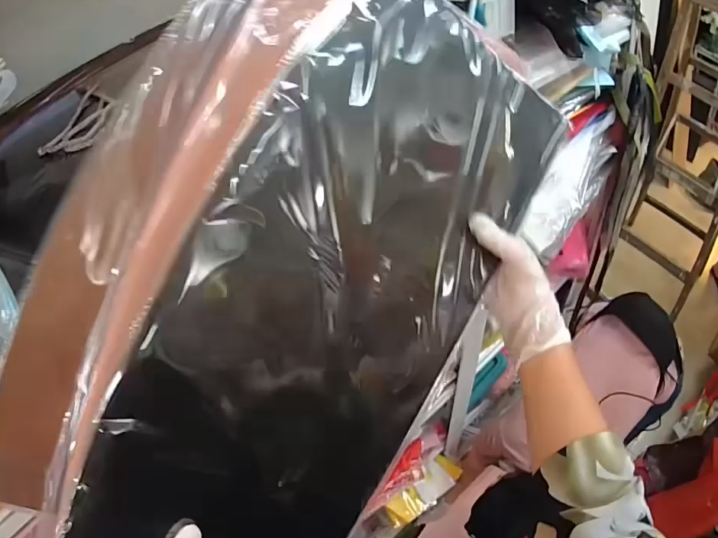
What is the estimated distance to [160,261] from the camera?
277 millimetres

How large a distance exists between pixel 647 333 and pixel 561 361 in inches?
34.58

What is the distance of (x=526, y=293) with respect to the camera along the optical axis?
1.431ft

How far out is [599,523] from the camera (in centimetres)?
27.9

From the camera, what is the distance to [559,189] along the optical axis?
832mm

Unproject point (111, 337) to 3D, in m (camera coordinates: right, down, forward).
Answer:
(-0.153, 0.039, 0.258)

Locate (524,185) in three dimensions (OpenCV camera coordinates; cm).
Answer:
(17.2, -8.9, 45.9)

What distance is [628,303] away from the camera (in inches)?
43.71

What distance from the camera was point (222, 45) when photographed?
0.972 feet

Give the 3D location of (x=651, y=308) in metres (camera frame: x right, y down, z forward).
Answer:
(0.795, 0.073, 1.084)

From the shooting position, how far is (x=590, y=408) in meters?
0.377

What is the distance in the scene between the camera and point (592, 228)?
1.159 metres

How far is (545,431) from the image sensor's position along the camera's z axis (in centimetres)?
38.0

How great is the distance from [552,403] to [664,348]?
91.6 cm
